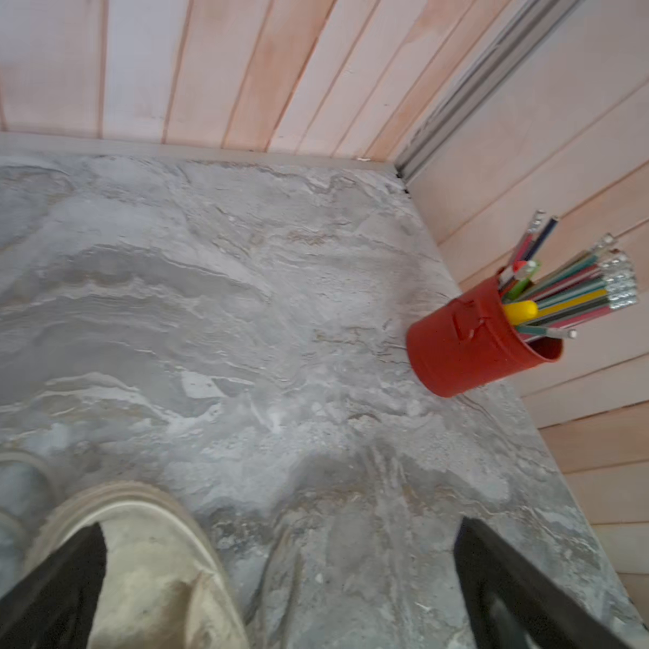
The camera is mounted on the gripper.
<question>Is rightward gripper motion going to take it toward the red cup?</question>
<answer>Yes.</answer>
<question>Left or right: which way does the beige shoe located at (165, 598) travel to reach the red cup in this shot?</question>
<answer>Right.</answer>
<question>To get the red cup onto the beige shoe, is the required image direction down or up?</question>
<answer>Down.</answer>
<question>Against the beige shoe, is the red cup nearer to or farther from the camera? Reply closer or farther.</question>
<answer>Farther.</answer>
